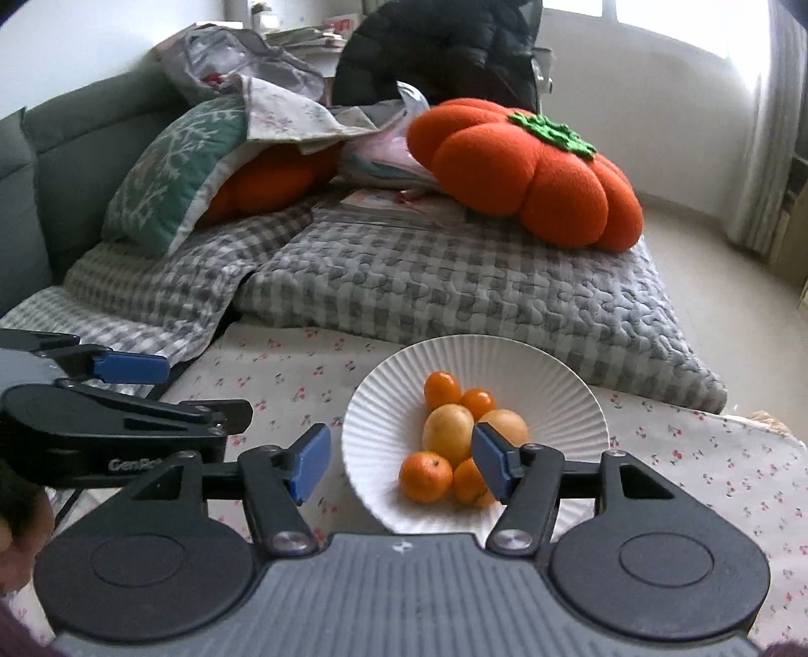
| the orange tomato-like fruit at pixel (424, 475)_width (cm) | 4 |
